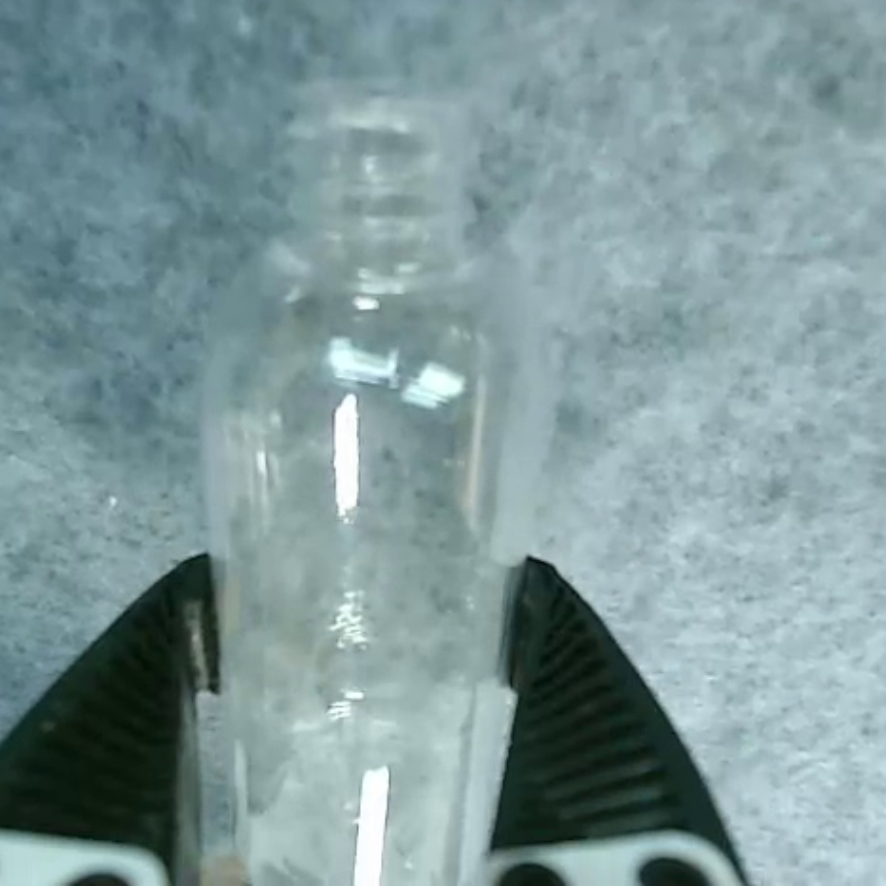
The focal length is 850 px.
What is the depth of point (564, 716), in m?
0.094
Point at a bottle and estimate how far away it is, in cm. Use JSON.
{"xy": [359, 369], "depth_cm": 11.4}
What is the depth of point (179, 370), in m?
0.124
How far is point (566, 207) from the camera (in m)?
0.108
